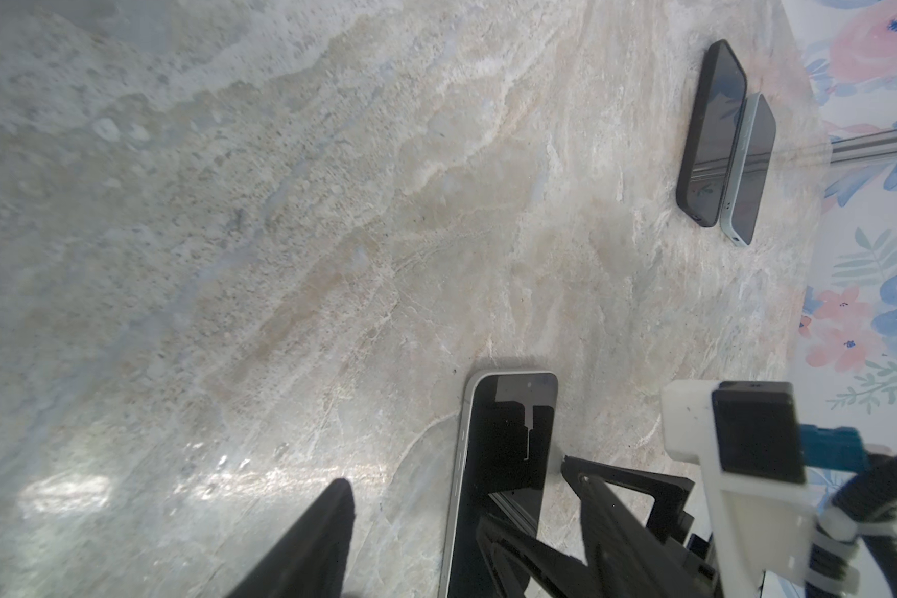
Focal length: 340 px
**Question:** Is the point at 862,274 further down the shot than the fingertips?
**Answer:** no

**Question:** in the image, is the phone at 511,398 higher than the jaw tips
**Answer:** yes

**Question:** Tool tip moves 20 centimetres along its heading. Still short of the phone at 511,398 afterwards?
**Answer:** no

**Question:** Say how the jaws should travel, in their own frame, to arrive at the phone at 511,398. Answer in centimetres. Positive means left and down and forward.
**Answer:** (-3, 6, 10)

